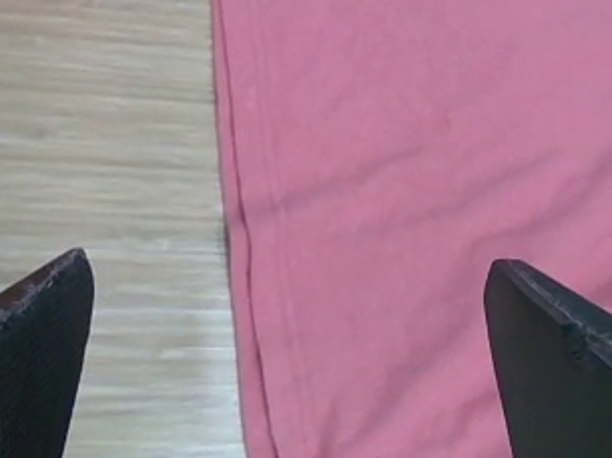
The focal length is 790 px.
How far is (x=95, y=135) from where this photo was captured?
0.380m

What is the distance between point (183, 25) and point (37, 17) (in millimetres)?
71

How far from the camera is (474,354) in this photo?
0.411 meters

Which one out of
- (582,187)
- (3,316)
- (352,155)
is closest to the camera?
(3,316)

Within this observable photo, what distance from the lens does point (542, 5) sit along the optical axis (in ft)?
1.481

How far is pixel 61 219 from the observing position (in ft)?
1.216

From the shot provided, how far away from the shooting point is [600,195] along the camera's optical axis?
0.442 m

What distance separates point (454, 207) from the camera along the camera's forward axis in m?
0.419

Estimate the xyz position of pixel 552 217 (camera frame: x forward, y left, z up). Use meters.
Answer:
(0.433, -0.136, 0.006)

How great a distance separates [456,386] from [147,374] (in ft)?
0.508

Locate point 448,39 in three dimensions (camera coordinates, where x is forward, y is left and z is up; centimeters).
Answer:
(43.3, -7.9, 10.6)

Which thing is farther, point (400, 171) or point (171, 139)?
point (400, 171)

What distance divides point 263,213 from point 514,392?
0.880ft

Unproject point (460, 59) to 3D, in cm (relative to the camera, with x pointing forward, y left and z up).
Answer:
(43.3, -8.6, 9.5)

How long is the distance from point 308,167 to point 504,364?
0.889 feet

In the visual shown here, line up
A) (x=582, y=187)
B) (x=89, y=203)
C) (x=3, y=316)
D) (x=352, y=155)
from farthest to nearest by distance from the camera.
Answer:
(x=582, y=187) > (x=352, y=155) > (x=89, y=203) > (x=3, y=316)

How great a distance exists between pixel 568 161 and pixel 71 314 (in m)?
0.361

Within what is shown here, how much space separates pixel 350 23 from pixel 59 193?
0.176 metres

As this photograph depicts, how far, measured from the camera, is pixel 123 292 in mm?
373

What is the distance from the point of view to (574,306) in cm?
11.9

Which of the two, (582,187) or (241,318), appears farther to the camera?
(582,187)

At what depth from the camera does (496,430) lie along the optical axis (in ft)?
1.339

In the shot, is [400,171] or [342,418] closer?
[342,418]
